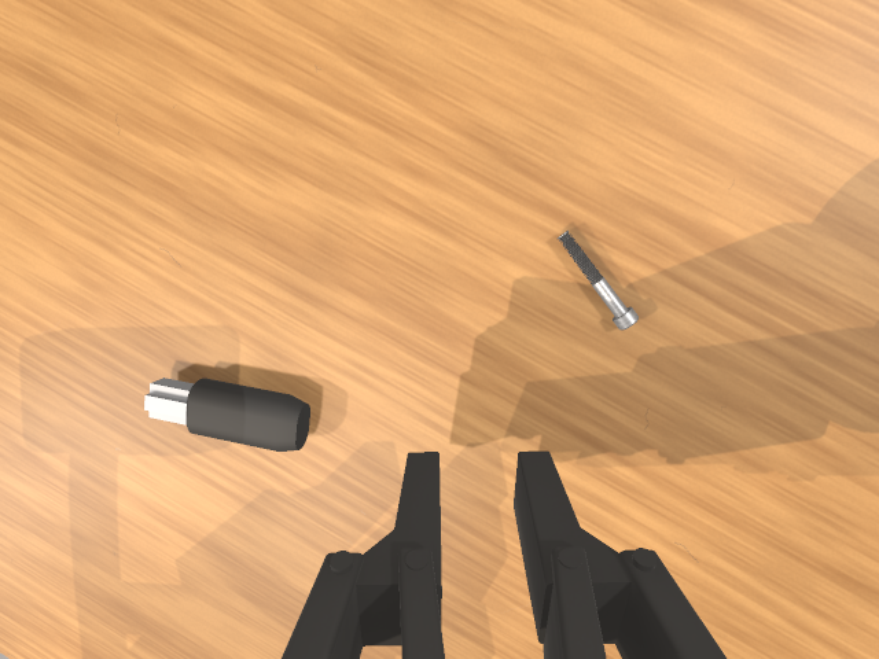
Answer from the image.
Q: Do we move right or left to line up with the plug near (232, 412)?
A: Left.
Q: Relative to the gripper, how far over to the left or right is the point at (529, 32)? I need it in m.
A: Right 0.014 metres.
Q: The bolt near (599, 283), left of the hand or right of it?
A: Right.
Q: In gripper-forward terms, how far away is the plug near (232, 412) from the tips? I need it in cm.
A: 2.4 centimetres.
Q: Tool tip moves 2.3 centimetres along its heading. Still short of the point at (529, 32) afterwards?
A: Yes.
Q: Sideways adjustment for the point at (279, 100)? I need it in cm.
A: Left 5.6 centimetres.
